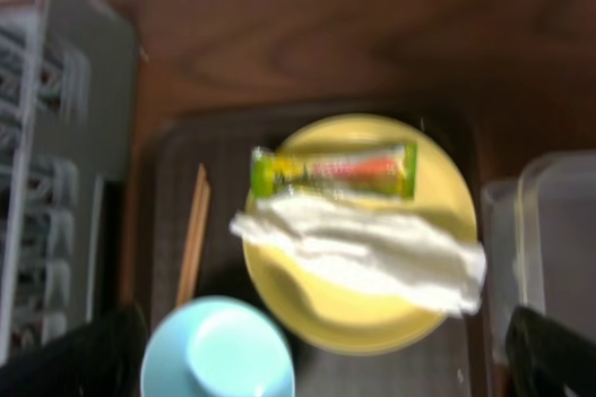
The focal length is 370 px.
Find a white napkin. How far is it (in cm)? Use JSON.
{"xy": [378, 252], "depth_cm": 28.7}
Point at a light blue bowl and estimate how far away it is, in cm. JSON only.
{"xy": [217, 361], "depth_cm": 31.3}
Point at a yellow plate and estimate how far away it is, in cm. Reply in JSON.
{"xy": [353, 322], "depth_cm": 30.0}
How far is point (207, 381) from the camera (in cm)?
31.2
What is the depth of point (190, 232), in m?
0.328
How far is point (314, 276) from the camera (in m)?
0.310
